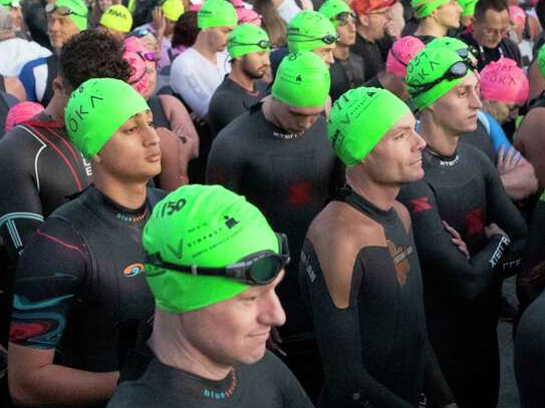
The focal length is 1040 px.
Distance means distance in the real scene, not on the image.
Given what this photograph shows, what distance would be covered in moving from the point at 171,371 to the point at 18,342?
1.32 m

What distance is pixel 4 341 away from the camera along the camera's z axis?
5.97 metres

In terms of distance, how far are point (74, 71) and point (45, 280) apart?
5.57 feet

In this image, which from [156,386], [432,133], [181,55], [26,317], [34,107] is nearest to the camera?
[156,386]

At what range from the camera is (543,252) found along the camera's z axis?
4.77 m

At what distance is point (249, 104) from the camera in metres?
7.82

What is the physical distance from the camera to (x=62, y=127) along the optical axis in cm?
536

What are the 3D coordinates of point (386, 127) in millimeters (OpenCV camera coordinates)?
(518, -345, 4713)

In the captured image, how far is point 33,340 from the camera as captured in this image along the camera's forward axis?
12.8 ft

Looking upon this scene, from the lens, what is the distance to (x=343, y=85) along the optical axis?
9993mm

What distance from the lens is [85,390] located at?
12.9ft

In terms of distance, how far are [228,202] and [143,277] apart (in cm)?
135

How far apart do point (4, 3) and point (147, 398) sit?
12.1m

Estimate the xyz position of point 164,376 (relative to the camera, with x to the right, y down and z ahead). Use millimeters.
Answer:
(-290, 462, 2783)

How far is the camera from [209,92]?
8916mm

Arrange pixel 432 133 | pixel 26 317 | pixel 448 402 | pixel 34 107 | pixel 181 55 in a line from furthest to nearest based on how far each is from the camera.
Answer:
pixel 181 55 > pixel 34 107 > pixel 432 133 > pixel 448 402 > pixel 26 317

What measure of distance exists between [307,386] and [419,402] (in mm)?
1557

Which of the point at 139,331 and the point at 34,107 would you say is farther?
the point at 34,107

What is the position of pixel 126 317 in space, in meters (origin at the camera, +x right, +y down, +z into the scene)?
(-0.57, 0.44, 4.05)

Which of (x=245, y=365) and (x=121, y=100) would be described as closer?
(x=245, y=365)

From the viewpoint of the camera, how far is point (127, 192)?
4.29 metres

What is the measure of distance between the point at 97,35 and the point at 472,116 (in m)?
2.06

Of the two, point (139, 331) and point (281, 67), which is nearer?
point (139, 331)
